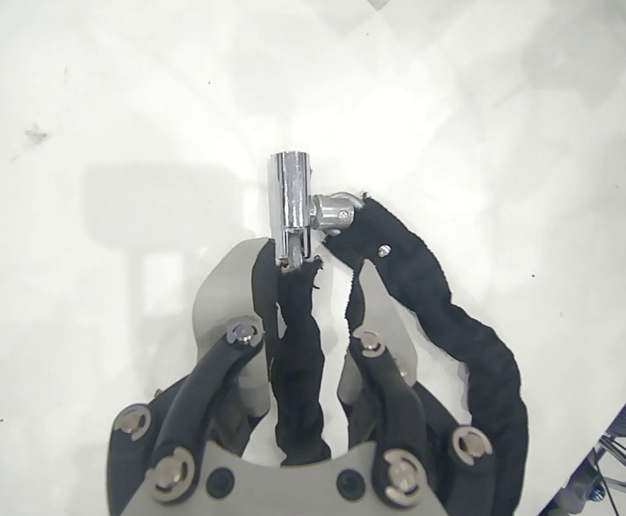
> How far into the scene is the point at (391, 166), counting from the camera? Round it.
17 centimetres
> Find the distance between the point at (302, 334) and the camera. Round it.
14 centimetres
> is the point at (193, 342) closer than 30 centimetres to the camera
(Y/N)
Y
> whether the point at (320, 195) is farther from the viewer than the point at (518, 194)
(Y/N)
N
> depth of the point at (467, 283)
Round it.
19 centimetres
